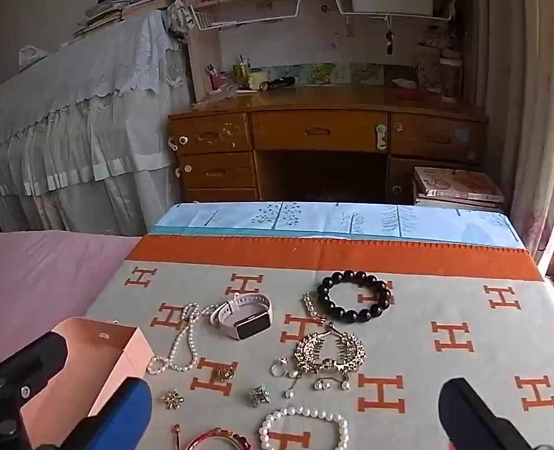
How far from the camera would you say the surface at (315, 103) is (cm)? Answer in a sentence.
By my estimate, the surface at (315, 103) is 117.2 cm from the camera.
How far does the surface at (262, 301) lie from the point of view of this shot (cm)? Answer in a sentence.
The camera sees the surface at (262, 301) at a depth of 43.7 cm.
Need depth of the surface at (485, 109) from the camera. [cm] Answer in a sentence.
From the lens, the surface at (485, 109) is about 103.4 cm away.
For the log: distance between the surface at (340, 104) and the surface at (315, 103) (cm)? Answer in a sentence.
From the surface at (340, 104) to the surface at (315, 103) it is 8.8 cm.
